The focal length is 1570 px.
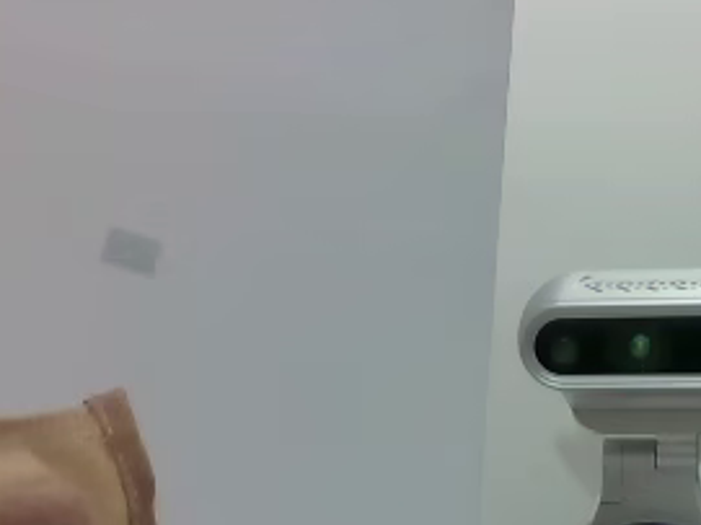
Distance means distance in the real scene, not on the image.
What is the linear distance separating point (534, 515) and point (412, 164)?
126.5 centimetres

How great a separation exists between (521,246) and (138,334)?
1.242 m

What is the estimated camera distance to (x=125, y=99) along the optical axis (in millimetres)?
847

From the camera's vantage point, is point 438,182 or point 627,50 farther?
point 627,50

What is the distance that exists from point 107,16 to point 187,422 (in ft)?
0.711

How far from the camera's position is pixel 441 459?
848 millimetres

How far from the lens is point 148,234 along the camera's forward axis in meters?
0.852

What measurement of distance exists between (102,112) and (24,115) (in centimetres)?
4.2

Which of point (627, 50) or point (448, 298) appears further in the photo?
point (627, 50)

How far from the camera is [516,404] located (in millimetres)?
2007

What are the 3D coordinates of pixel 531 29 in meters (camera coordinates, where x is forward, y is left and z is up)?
(2.025, -0.230, 0.294)

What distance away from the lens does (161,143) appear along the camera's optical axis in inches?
33.37

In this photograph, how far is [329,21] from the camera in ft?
2.728

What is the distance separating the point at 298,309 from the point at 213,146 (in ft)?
0.316

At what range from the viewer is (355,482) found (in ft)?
2.796

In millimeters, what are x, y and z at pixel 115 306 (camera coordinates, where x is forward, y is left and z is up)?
(857, 126, -24)

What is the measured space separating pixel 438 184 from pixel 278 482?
184 mm

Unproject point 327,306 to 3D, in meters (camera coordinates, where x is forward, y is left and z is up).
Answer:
(0.842, 0.013, -0.023)

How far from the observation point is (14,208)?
863 millimetres

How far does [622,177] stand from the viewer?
6.651 ft

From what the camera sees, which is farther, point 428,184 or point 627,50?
point 627,50
